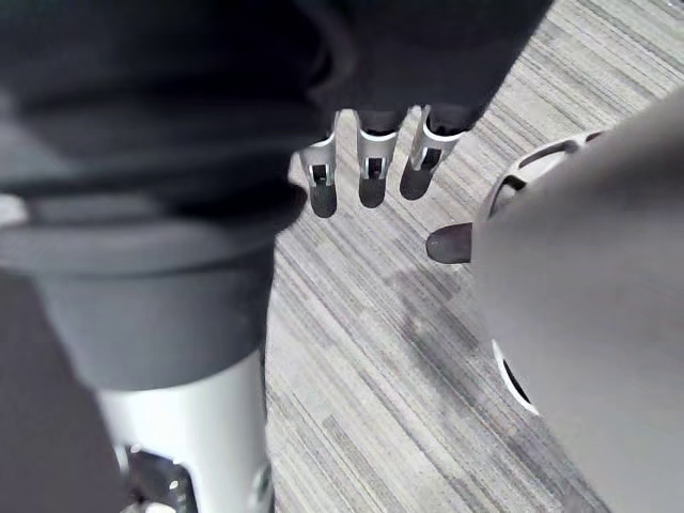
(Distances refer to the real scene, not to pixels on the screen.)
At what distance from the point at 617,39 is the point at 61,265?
87.2cm

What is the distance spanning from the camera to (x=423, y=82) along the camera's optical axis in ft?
0.223

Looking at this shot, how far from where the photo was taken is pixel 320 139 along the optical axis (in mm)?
65

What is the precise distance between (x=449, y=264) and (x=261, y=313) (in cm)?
57.7

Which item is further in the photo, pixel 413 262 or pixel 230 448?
pixel 413 262

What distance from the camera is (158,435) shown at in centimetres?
7.5

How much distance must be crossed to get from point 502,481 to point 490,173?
0.536 meters

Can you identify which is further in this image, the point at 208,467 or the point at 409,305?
the point at 409,305

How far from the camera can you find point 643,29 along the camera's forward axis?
0.561 meters

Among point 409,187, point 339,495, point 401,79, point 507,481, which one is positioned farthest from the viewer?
point 339,495

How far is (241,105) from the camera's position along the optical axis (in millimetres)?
48

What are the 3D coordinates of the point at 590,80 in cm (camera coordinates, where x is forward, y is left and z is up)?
(57.8, -46.3, 34.0)

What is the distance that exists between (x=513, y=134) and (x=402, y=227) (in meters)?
0.260

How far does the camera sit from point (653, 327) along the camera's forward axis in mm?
120

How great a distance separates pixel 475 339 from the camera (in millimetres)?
577

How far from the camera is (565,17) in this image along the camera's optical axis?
60.5 centimetres

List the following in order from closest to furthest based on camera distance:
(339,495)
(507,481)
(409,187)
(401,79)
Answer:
(401,79) < (409,187) < (507,481) < (339,495)

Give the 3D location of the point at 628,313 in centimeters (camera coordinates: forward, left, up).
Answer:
(12.9, -11.8, -1.8)

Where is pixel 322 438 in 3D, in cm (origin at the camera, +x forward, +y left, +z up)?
(66.5, 2.2, -34.7)

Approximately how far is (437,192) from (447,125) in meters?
0.553

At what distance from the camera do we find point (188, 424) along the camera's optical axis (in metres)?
0.075

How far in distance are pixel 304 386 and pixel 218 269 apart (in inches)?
26.45

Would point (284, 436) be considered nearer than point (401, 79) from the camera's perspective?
No
